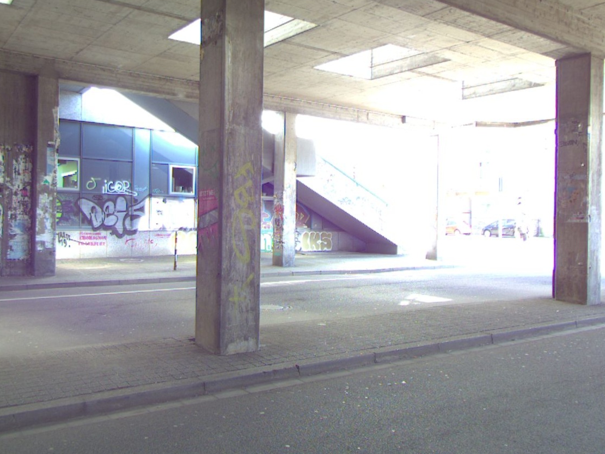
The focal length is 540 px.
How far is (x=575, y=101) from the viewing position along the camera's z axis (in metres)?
9.78

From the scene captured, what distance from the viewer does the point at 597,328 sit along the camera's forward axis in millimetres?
7810

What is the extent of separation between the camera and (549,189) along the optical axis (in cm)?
1029

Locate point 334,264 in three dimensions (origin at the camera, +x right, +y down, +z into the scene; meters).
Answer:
(0.88, 1.04, 16.10)

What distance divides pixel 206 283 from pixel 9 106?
8.73 m

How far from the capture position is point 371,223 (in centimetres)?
2113

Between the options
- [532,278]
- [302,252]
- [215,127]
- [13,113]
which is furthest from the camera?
[302,252]

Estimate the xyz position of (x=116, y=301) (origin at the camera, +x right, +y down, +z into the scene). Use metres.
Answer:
(-3.07, 1.19, 8.53)

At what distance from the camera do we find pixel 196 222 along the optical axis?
17.6 feet

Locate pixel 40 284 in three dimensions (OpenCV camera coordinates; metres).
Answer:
(-5.33, 1.15, 10.33)

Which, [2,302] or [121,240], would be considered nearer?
[2,302]

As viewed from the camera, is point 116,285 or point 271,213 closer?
point 116,285

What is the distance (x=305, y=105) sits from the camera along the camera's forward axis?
1646 cm

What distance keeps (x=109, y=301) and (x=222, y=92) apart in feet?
15.7

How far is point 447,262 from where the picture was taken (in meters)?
19.4

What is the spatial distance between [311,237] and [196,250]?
1635 centimetres

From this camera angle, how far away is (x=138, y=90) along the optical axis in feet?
43.7

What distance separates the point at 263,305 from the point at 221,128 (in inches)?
160

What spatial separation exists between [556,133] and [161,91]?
8971 mm

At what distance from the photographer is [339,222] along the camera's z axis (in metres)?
22.0

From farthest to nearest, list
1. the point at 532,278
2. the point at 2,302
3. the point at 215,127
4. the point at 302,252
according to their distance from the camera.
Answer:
the point at 302,252
the point at 532,278
the point at 2,302
the point at 215,127

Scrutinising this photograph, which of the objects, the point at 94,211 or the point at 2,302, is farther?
the point at 94,211

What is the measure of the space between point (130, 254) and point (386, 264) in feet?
26.2
